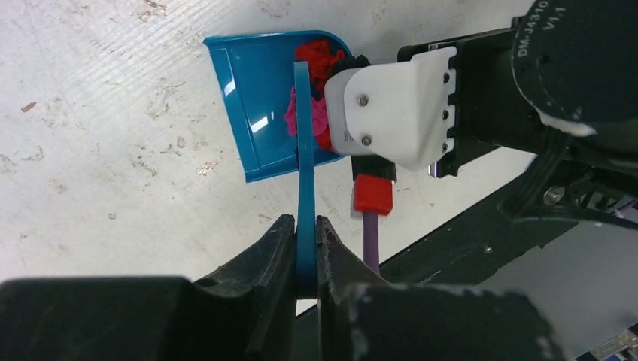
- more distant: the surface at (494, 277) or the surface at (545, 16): the surface at (494, 277)
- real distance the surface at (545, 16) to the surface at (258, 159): 244 mm
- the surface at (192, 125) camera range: 285 mm
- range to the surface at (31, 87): 245 mm
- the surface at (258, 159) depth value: 305 mm
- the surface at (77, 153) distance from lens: 274 mm
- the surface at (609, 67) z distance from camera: 83 mm
